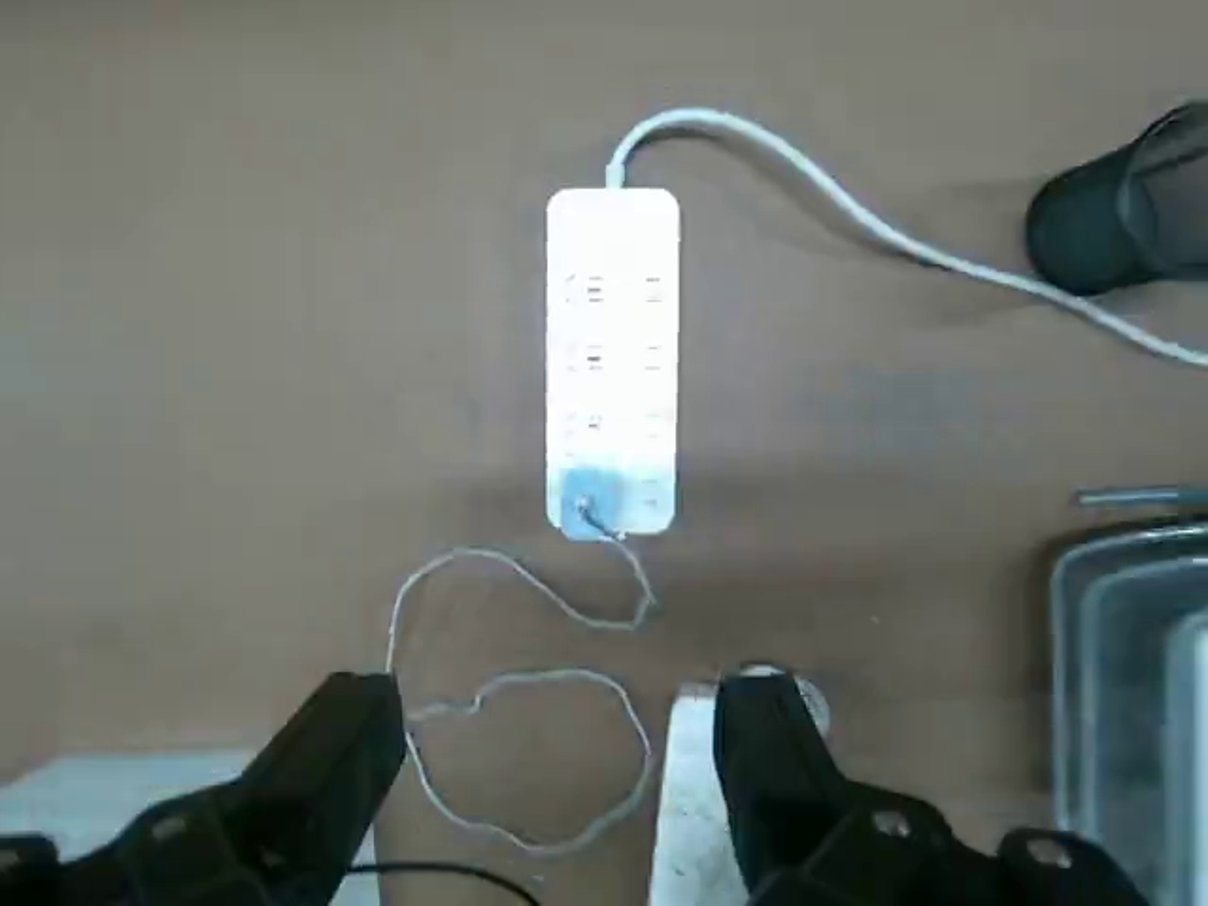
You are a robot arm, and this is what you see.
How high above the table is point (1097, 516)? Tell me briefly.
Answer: It's 0.0 cm up.
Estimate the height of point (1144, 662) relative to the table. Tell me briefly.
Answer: Its height is 13.0 cm.
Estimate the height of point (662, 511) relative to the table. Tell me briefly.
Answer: It's 2.2 cm up.
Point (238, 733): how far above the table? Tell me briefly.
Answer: Its height is 0.0 cm.
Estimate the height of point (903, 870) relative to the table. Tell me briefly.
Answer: It's 39.7 cm up.
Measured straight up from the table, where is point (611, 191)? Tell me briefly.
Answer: It's 1.6 cm up.
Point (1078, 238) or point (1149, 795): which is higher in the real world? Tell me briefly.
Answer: Point (1149, 795) is higher.
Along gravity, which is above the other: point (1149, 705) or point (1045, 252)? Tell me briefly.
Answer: It's point (1149, 705).
